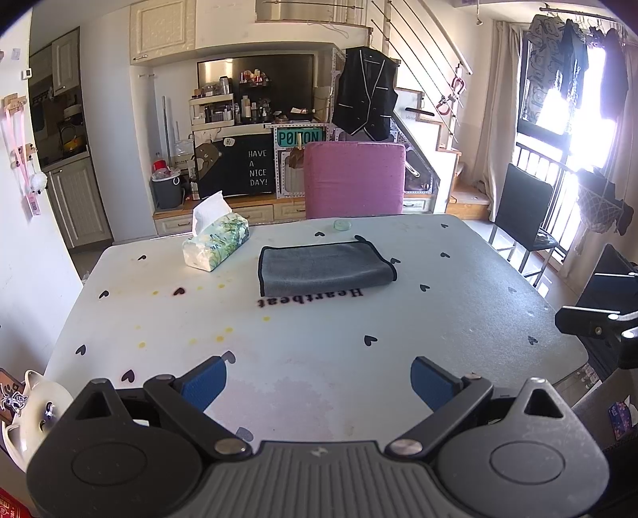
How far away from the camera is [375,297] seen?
0.62 m

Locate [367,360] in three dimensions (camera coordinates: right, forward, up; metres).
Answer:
(0.085, 0.497, -0.120)

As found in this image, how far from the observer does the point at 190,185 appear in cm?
219.6

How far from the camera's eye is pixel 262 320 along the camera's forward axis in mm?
562

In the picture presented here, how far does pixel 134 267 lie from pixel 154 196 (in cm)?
176.2

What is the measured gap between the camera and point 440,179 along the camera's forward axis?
2384 millimetres

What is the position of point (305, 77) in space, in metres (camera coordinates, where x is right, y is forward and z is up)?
(-0.108, 2.029, 1.786)

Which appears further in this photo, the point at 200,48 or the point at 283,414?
the point at 200,48

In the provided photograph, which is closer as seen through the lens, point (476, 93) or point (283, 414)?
point (283, 414)

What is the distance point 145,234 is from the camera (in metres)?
2.15

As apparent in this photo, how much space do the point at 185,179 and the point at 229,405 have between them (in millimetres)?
2277

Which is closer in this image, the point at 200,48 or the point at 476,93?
the point at 200,48

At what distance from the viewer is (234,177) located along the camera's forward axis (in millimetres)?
2126

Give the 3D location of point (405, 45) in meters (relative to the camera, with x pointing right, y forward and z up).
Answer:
(0.652, 1.579, 1.821)

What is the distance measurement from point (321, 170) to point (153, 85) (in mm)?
1661

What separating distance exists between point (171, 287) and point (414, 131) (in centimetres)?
221.2

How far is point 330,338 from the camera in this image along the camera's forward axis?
0.53 meters

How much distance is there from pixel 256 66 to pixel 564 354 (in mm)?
2612

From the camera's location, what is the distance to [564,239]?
6.593ft

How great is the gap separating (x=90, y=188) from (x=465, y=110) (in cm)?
356.3

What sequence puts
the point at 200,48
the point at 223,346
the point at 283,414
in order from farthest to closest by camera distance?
the point at 200,48 > the point at 223,346 > the point at 283,414

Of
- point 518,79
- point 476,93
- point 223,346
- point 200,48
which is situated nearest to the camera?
point 223,346

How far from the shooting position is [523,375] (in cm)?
45.2
